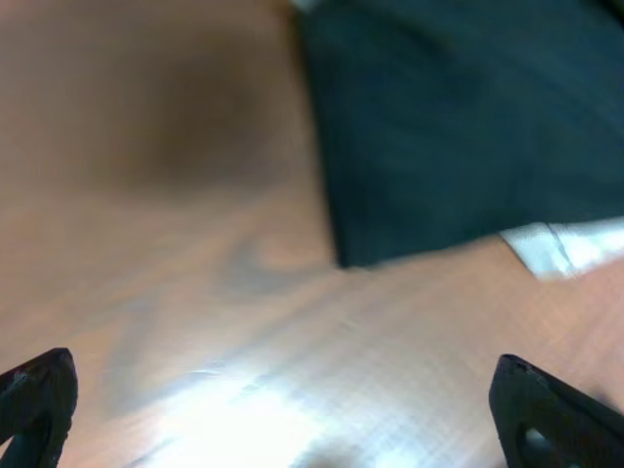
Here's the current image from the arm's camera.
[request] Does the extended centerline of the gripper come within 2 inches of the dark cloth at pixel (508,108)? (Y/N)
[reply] N.
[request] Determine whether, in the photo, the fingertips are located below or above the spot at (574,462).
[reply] Above.
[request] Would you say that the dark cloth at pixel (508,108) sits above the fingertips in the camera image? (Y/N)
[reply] Y.
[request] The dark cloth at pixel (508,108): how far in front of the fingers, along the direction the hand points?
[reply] 0.164 meters.
